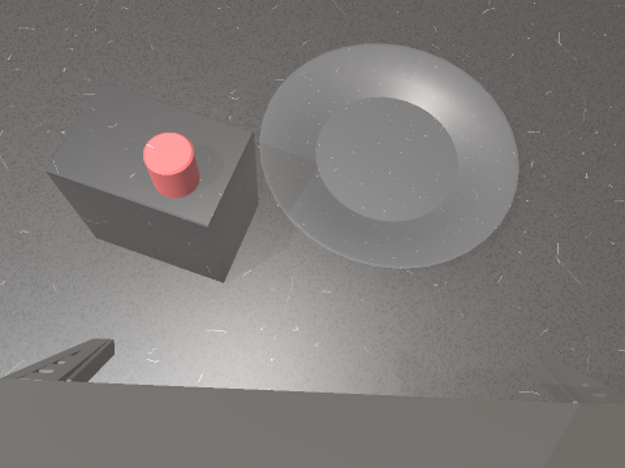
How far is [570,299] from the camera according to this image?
39.7 cm

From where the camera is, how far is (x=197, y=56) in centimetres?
46.3

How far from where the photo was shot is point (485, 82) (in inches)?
18.57

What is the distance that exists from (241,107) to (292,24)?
0.323 feet

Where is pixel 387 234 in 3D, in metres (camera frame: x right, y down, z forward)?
(0.054, 0.001, 0.398)

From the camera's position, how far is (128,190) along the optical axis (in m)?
0.30

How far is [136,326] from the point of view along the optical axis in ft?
1.22

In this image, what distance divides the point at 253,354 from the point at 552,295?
21.9cm

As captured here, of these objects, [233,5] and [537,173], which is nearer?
[537,173]

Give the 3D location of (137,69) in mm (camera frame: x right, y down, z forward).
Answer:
(-142, -134, 453)

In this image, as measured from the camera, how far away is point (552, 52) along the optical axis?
0.49 metres

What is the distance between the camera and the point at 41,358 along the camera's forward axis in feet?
1.18

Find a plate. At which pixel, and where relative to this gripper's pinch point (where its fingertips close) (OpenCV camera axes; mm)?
[388, 156], offset (57, -92, 291)

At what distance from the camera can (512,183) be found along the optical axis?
411 millimetres

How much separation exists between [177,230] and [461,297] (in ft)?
0.67

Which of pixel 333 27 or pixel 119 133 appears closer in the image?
pixel 119 133

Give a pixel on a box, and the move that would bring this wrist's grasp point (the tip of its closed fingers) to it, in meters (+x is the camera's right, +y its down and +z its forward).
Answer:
(133, 199), offset (-0.100, -0.050, 0.161)

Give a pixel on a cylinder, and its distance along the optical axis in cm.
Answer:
[172, 164], 28.0 cm

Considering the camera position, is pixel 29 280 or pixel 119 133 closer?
pixel 119 133

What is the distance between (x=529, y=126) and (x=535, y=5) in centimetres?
14.0
